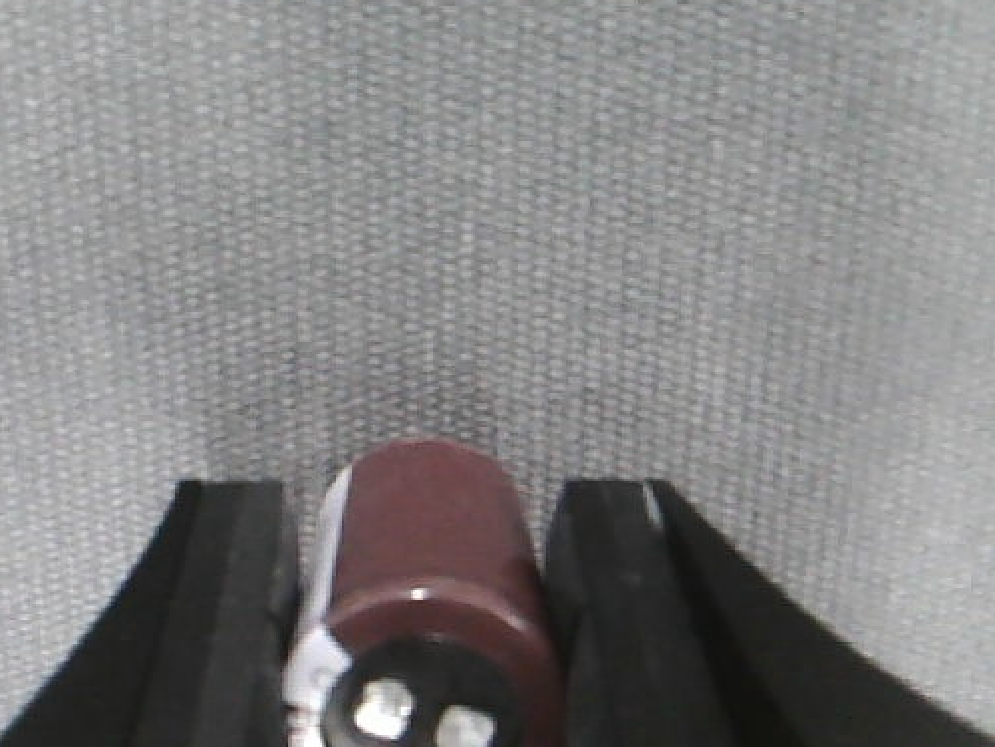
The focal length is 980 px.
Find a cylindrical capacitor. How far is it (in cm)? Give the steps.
Location: (426, 690)
Edges: (300, 618), (547, 618)
Size in pixels = 547 − 300 = 247 px
Actual size ≈ 2.3 cm
Depth = focal length × actual size ÷ size in pixels = 980 × 2.3 ÷ 247 = 9.1 cm
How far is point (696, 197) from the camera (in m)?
0.125
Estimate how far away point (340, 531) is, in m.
0.105
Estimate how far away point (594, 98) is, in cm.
12.3
